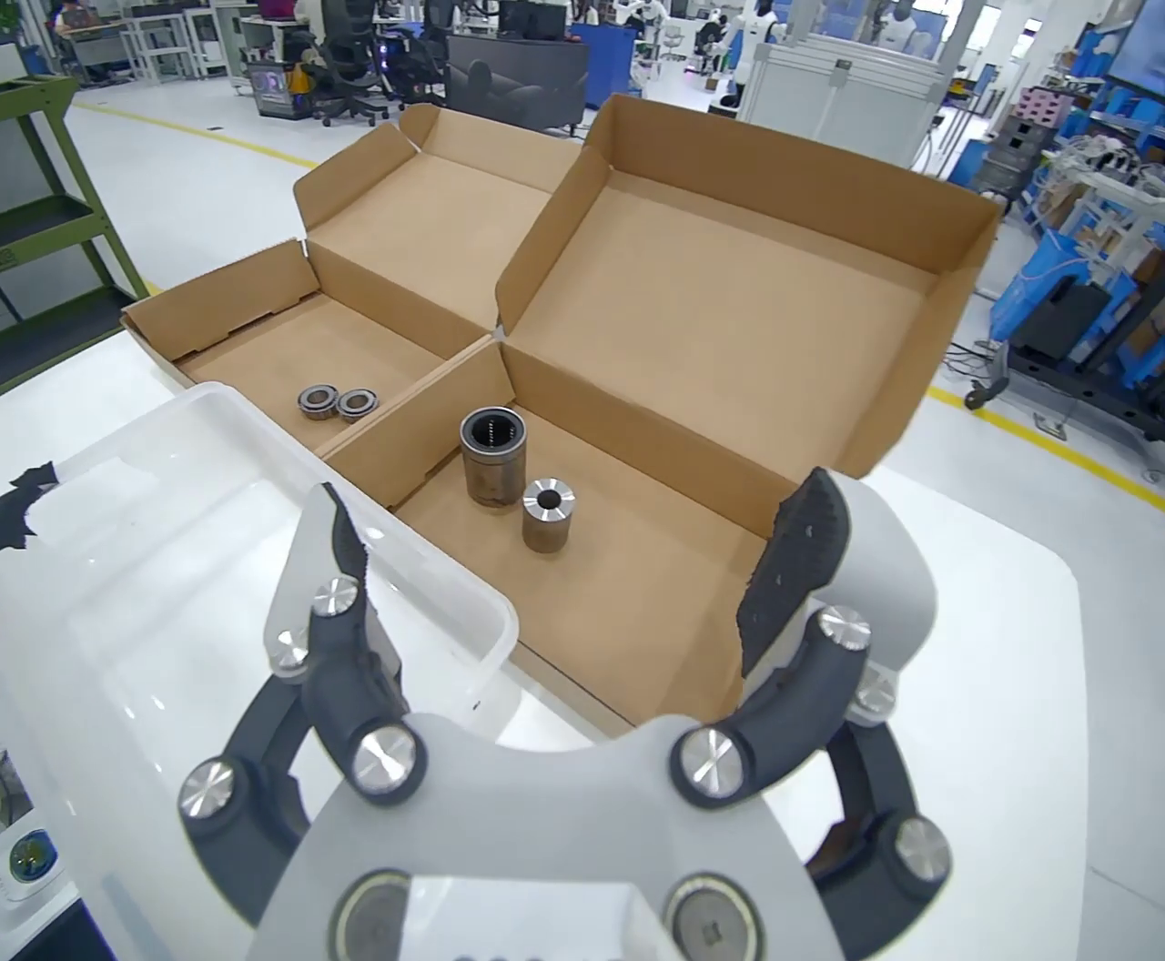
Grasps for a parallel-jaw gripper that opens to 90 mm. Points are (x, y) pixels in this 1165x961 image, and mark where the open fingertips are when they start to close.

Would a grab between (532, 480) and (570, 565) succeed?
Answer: No

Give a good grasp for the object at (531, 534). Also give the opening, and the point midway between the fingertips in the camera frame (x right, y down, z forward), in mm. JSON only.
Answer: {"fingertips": [[512, 519], [584, 522]], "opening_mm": 57, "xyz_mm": [-16, 46, 339]}

